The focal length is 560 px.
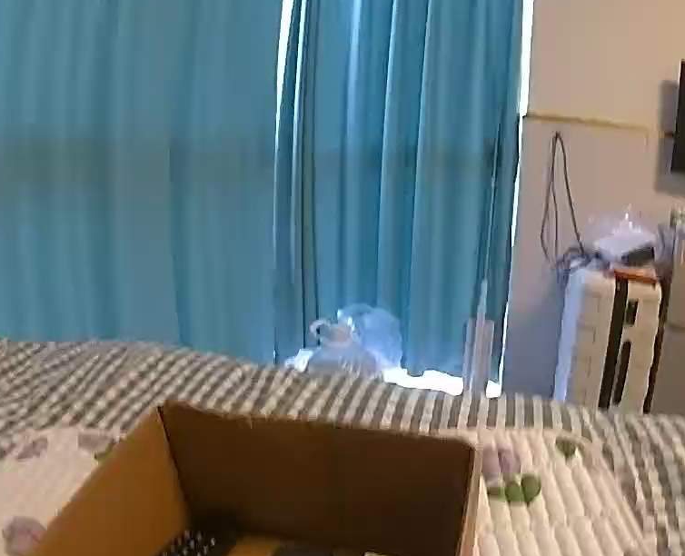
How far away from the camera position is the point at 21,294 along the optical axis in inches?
54.70

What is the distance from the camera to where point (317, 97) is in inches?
94.75

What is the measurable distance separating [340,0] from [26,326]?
178.5cm

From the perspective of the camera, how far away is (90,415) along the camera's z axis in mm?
541

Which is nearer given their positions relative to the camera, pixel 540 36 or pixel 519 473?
pixel 519 473

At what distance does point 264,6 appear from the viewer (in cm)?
212.5

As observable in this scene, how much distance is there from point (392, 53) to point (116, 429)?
2.108m

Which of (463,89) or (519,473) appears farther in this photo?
(463,89)

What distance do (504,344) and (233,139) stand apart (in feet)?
4.474

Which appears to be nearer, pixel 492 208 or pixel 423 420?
pixel 423 420

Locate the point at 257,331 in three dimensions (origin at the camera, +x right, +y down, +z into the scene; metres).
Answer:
(-0.349, 0.208, 2.291)

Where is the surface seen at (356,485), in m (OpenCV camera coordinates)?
(0.007, 0.133, 0.346)

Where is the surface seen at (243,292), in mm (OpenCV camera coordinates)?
(-396, 46, 2246)

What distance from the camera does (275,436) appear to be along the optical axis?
1.153ft

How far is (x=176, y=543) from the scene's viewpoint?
36.1cm

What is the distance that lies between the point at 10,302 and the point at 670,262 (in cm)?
199.0

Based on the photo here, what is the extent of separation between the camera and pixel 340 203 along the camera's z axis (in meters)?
2.470

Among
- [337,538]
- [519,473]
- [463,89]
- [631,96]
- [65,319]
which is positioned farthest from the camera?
[463,89]

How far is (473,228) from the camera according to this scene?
226.0cm

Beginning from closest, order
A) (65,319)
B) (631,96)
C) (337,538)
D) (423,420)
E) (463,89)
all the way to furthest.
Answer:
(337,538) → (423,420) → (65,319) → (631,96) → (463,89)

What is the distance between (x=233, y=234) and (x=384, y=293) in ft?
2.324

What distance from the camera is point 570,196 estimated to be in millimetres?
2003

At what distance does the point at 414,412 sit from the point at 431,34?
199.4 cm
